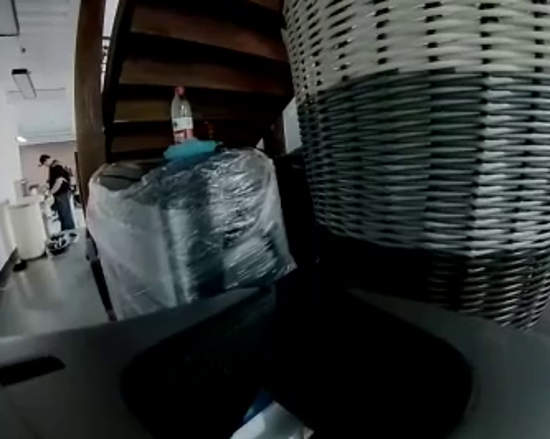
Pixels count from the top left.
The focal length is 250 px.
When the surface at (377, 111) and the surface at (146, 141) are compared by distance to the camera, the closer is the surface at (377, 111).
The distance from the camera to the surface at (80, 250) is 3.457 meters.
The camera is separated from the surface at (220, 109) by 1.684 meters.
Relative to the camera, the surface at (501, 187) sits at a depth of 0.146 meters.
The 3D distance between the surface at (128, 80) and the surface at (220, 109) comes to 0.750 meters.
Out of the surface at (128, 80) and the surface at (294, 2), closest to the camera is the surface at (294, 2).
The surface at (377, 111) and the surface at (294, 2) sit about 0.160 meters from each other.
